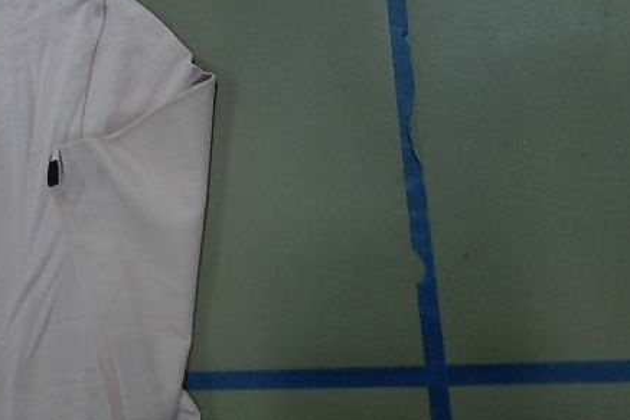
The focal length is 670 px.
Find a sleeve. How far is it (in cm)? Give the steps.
Location: (131, 191)
Edges: (108, 400), (147, 12)
Size in pixels = sqrt((147 - 108)^2 + (400 - 12)^2) = 390 px
Actual size ≈ 22.2 cm
Distance from the camera = focal length * actual size / size in pixels = 670 * 22.2 / 390 = 38.1 cm
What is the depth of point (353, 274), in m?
0.348
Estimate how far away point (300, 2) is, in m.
0.382
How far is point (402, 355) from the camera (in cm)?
33.5
